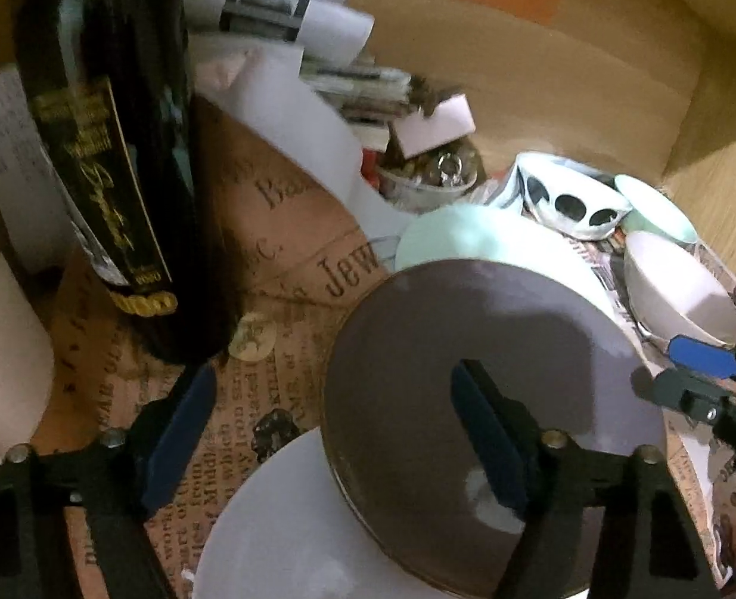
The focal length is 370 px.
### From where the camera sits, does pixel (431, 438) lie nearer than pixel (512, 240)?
yes

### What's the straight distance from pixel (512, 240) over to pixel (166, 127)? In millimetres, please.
276

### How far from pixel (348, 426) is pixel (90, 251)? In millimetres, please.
131

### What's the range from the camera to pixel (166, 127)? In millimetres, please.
108

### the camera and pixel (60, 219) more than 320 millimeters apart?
no

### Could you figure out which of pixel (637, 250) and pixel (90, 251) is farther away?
pixel (637, 250)

